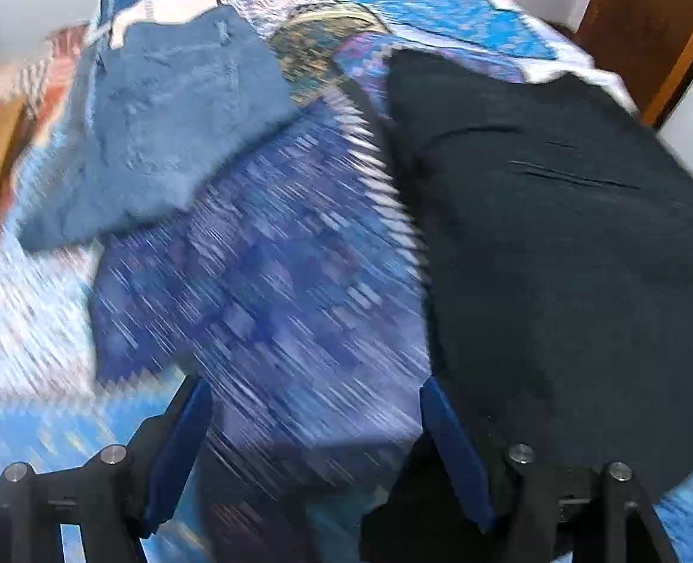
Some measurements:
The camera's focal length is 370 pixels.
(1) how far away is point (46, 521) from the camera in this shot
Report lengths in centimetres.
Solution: 5 cm from the camera.
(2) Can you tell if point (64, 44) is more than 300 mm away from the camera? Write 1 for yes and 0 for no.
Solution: 1
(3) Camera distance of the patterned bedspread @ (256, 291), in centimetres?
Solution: 16 cm.
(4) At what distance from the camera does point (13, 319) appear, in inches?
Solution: About 7 in from the camera.
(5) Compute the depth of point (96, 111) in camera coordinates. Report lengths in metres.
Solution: About 0.31 m.
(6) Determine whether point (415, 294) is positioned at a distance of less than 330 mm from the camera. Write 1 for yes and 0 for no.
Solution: 1
